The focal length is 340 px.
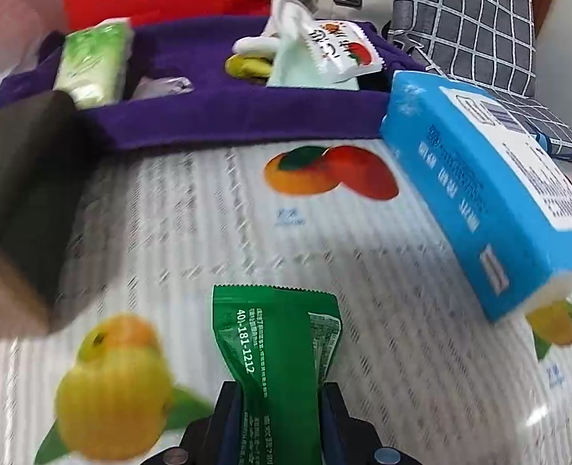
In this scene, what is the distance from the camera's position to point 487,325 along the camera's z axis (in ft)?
0.489

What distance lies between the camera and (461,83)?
0.662 feet

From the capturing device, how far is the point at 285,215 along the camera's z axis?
17.9 centimetres

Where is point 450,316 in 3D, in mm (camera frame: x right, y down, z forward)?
(82, 38, 150)

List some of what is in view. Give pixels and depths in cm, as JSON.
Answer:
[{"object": "fruit-print cloth", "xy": [175, 232], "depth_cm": 16.5}, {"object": "light-green pack", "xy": [95, 61], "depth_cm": 20.0}]

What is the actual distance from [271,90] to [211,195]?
7.5 cm

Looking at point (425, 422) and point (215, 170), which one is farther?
point (215, 170)

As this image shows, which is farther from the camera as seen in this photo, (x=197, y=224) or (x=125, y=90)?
(x=125, y=90)

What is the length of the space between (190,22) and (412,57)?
231 millimetres

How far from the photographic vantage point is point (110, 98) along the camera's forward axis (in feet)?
0.672

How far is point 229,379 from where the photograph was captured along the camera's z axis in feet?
0.396

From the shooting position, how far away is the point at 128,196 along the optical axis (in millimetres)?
178

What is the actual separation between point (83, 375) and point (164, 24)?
34.6cm

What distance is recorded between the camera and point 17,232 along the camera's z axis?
0.100 m

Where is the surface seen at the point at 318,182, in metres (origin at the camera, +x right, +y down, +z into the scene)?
(0.019, -0.030, 0.199)

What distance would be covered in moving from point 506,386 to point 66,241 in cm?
23.3

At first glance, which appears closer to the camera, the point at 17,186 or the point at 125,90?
the point at 17,186

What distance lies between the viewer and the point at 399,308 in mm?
150
